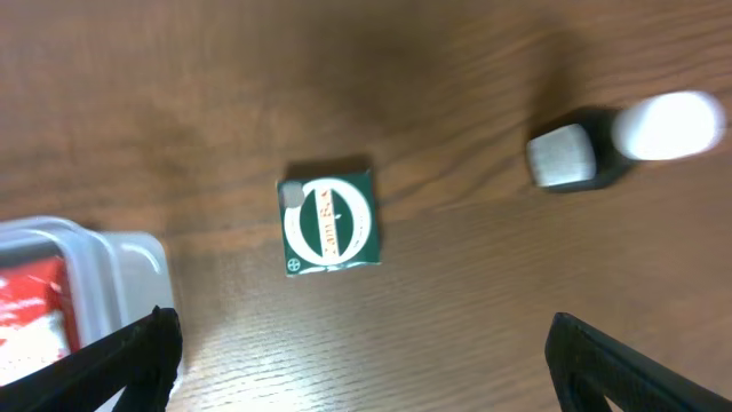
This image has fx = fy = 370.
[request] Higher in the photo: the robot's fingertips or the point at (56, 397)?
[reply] the robot's fingertips
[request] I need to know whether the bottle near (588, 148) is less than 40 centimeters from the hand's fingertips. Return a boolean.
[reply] true
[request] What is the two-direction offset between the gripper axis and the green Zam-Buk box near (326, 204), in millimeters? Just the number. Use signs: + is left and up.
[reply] [24, -29]
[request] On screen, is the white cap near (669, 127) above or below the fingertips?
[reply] above
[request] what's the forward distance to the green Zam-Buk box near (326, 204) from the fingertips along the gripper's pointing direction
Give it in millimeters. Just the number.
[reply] 147
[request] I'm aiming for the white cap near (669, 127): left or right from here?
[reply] right
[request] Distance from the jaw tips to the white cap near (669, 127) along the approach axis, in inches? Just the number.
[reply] 3.9
